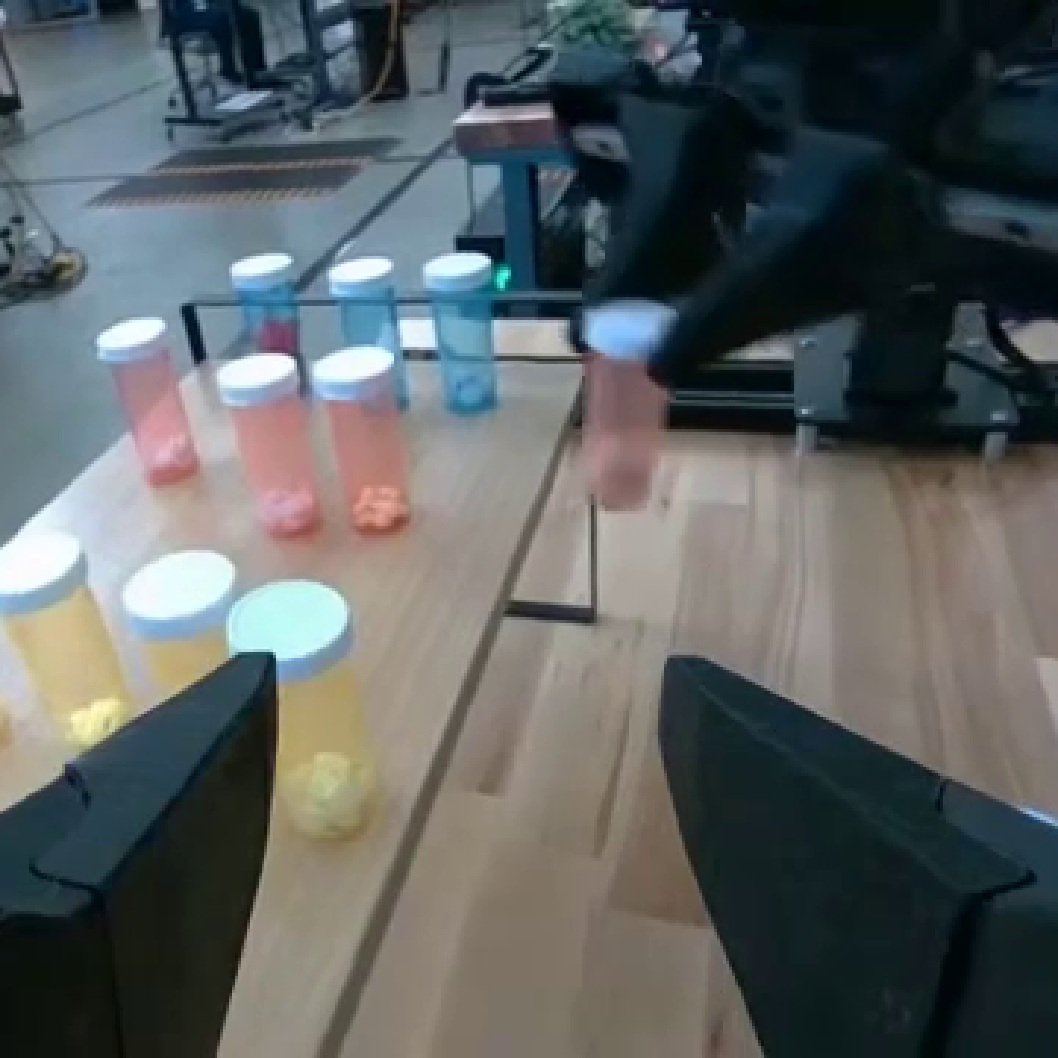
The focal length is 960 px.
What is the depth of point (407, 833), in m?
0.232
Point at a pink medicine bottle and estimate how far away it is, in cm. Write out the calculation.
Position in the image: (260, 377)
Edge pixels: (253, 354), (289, 535)
Apparent size = √((289 - 253)² + (535 - 354)²) = 185 px
Physical size ≈ 6.5 cm
Depth = focal length × physical size / apparent size = 960 × 6.5 / 185 = 33.7 cm
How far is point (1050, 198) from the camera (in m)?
0.245
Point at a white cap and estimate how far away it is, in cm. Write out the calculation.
Position in the image: (292, 621)
Edge pixels: (227, 630), (351, 630)
Apparent size = 351 - 227 = 124 px
Physical size ≈ 2.7 cm
Depth = focal length × physical size / apparent size = 960 × 2.7 / 124 = 20.9 cm
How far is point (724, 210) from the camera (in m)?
0.289
